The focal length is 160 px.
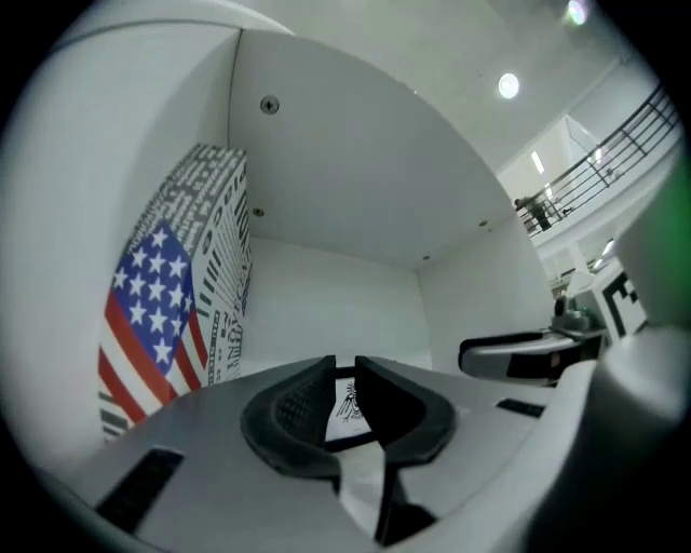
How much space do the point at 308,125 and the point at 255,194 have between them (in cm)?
10.0

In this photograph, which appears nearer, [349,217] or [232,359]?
[232,359]

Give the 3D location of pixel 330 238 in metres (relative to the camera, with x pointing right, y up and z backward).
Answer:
(-0.022, 0.060, -0.253)

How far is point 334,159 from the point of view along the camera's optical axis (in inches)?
5.36

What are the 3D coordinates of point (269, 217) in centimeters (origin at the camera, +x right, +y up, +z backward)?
(-10.2, 7.9, -20.2)

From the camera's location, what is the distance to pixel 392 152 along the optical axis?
0.129 m

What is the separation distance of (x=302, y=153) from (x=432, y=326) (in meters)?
0.370

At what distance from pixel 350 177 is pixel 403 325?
268mm

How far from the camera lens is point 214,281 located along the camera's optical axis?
0.265 ft

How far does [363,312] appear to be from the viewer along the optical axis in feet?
0.891

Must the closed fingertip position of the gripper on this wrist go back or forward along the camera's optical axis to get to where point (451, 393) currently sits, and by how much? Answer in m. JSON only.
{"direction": "back", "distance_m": 0.067}

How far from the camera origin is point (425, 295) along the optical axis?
34.7 centimetres

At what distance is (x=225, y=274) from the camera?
9.9cm

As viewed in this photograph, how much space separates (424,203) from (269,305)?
0.815ft

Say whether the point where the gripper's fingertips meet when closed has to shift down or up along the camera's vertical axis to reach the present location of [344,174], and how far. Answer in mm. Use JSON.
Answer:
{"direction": "up", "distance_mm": 158}

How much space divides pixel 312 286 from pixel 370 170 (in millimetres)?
178

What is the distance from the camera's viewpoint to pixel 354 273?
293mm

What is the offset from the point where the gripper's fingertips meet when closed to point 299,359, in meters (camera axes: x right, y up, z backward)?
(-0.069, -0.059, -0.093)

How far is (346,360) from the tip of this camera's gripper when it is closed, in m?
0.140

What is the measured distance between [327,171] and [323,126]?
4.5 centimetres

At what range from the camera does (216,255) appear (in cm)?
7.9

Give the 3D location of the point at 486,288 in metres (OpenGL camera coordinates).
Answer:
(0.244, -0.022, -0.229)

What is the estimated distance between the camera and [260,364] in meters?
0.180

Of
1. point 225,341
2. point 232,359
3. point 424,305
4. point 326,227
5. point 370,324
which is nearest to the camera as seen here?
point 225,341

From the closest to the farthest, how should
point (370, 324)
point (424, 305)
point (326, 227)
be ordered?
point (326, 227)
point (370, 324)
point (424, 305)

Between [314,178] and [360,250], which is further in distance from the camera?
[360,250]

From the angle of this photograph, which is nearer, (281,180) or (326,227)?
(281,180)
